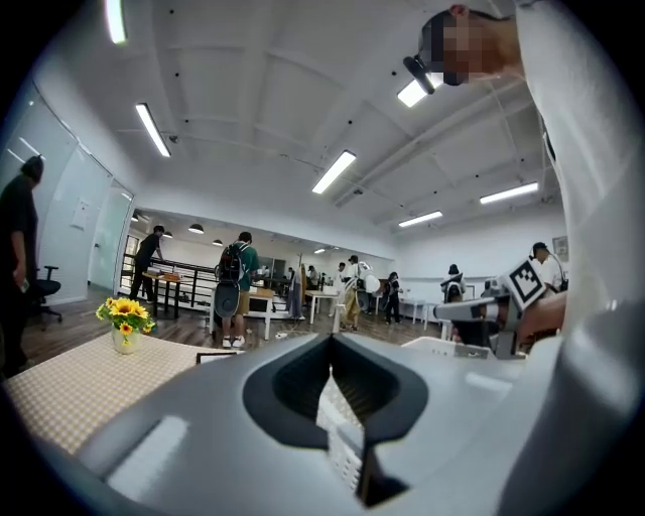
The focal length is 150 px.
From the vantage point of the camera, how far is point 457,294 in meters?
2.312

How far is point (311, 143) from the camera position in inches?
97.05

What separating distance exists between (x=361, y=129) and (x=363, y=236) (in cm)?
297.6

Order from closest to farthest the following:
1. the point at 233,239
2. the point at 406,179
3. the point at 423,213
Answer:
the point at 406,179, the point at 423,213, the point at 233,239

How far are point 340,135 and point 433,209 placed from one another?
309.9 cm

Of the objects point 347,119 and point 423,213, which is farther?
point 423,213

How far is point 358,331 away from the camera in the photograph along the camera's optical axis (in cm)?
302.2

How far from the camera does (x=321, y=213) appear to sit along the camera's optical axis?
13.228 ft

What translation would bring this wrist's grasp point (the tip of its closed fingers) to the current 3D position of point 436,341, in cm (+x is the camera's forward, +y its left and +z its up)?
(19.0, -27.0, -15.7)

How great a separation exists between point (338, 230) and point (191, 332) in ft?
12.796

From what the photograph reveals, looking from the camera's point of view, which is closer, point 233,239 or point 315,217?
point 315,217

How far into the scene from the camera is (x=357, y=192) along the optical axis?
2.670 m

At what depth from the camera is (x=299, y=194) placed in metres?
3.796

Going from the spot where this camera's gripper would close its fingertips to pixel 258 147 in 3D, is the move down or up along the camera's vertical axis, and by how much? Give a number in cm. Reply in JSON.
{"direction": "up", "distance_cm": 171.0}

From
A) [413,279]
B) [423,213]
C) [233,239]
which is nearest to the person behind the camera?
[423,213]

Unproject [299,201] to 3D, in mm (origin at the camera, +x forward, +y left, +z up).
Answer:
(3783, 663, 1462)

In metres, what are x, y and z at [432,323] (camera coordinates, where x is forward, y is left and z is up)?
(3.729, -3.169, -1.947)

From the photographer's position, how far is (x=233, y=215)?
10.042 ft

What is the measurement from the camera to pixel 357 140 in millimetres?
2270

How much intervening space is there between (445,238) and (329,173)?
3.971 metres

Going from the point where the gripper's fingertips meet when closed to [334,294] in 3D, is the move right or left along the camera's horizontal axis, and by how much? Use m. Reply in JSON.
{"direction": "right", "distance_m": 0.200}

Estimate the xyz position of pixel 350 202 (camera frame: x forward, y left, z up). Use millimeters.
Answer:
(4054, -692, 1537)

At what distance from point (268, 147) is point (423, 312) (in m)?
5.864

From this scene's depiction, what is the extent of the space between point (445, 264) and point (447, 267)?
0.108m

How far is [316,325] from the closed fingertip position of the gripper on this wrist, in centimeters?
341.3

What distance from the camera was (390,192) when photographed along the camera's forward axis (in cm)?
340.1

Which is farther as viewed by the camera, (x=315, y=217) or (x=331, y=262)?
(x=331, y=262)
